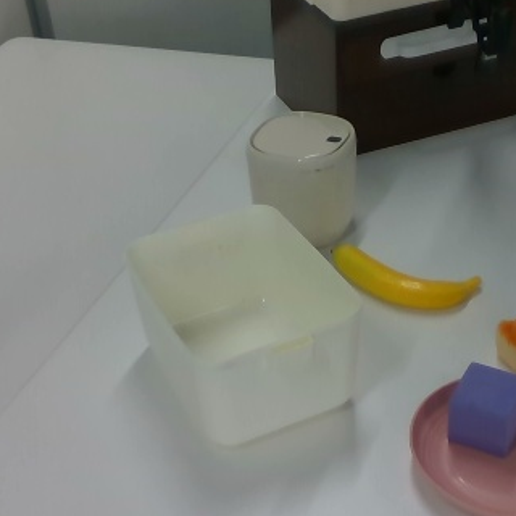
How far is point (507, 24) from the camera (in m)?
1.222
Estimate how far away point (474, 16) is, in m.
1.252
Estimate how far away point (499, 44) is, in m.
1.250
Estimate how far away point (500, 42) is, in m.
1.253
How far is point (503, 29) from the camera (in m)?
1.228
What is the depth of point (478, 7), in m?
1.249
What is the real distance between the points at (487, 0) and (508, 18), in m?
0.036
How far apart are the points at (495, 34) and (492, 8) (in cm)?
3.2
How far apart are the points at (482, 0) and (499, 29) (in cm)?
4.2
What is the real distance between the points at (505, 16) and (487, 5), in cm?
3.0
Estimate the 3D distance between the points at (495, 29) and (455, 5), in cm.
12.3
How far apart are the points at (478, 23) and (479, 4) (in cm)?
2.4
